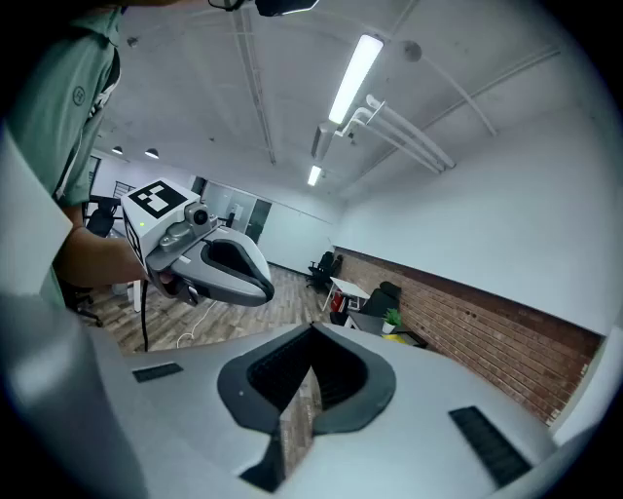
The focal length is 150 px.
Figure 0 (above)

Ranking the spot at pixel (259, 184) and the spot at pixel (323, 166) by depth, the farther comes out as the spot at pixel (259, 184).
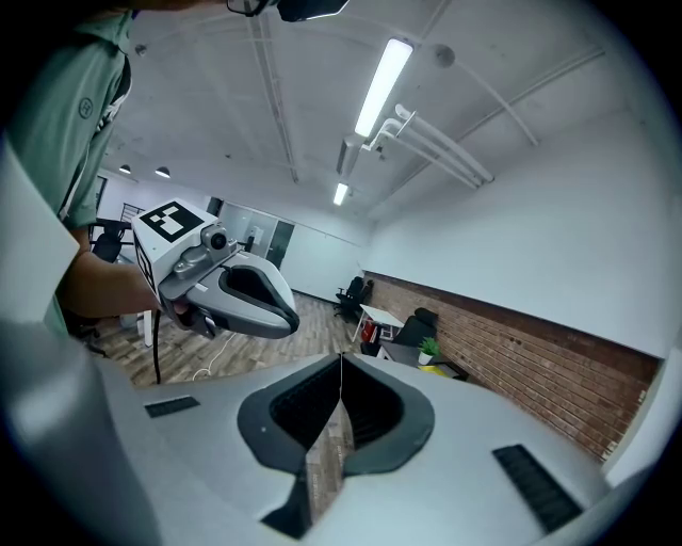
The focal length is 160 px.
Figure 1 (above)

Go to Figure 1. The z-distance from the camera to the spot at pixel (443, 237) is 1.91 meters.
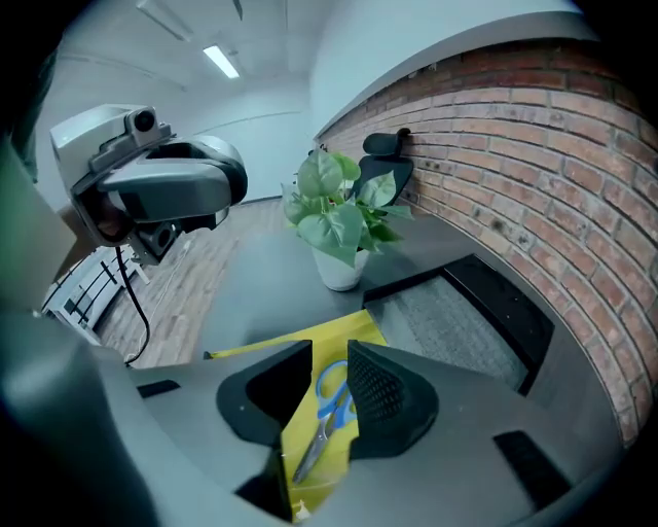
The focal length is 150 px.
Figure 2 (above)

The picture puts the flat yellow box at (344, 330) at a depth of 0.19 meters.
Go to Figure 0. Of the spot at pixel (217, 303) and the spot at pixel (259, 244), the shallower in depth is the spot at pixel (217, 303).
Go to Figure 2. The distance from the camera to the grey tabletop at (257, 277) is 0.33 meters.
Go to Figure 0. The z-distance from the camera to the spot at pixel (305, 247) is 5.09 meters.
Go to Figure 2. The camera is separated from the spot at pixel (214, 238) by 2.26 meters.
